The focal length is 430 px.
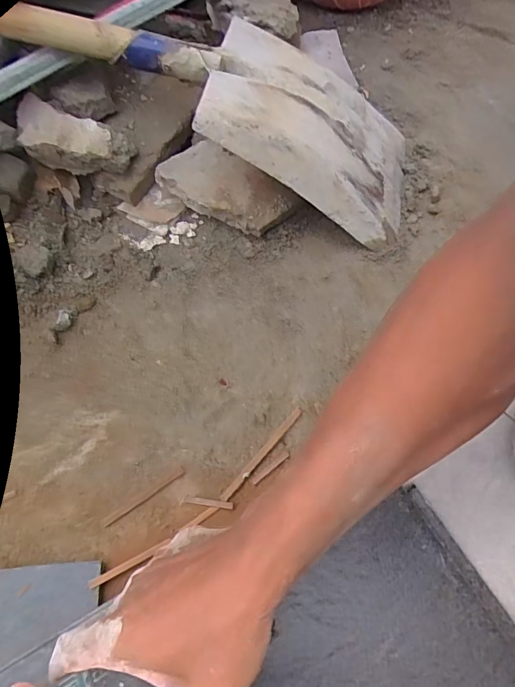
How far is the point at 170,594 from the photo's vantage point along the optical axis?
0.230 meters

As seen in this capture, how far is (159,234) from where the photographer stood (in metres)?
0.576

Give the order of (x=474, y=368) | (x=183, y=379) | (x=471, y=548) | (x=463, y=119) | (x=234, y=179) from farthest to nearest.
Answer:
1. (x=463, y=119)
2. (x=234, y=179)
3. (x=183, y=379)
4. (x=471, y=548)
5. (x=474, y=368)

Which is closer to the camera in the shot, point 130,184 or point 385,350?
point 385,350

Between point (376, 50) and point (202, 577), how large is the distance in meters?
0.888

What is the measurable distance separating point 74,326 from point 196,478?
247mm

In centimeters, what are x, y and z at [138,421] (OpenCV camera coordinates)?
(-13.6, 8.9, 48.9)

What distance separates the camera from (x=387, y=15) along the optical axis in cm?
82.6

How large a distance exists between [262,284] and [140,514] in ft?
1.002

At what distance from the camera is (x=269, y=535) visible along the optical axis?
0.729 ft

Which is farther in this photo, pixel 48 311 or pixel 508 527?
pixel 48 311

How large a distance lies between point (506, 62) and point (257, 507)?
0.879 meters

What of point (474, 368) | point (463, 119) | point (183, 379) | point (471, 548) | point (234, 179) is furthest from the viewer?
point (463, 119)

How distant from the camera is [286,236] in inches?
22.62

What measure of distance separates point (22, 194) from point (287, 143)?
0.371 metres

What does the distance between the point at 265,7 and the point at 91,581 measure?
2.526 feet

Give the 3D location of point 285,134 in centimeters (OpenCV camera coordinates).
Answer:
(3.2, -23.8, 48.6)

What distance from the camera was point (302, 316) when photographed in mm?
523

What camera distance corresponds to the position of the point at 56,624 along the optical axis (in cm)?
39.8

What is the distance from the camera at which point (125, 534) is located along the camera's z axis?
438 millimetres

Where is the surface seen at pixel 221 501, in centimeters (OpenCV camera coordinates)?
(-3.8, 16.5, 44.8)

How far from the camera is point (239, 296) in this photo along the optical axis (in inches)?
21.72

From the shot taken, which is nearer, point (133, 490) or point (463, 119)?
point (133, 490)
